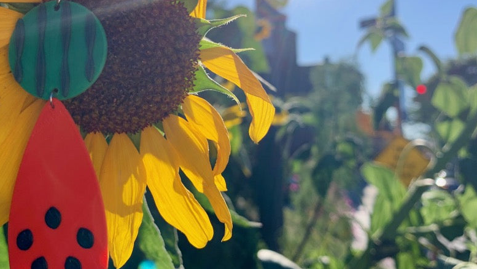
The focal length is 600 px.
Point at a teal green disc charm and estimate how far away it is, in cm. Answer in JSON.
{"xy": [58, 50], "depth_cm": 13.6}
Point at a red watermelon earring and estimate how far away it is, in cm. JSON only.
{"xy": [58, 152], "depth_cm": 13.6}
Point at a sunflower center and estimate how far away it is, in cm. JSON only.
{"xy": [134, 48], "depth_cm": 16.5}
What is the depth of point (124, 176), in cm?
17.5
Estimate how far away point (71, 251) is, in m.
0.128
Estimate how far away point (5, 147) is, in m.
0.154
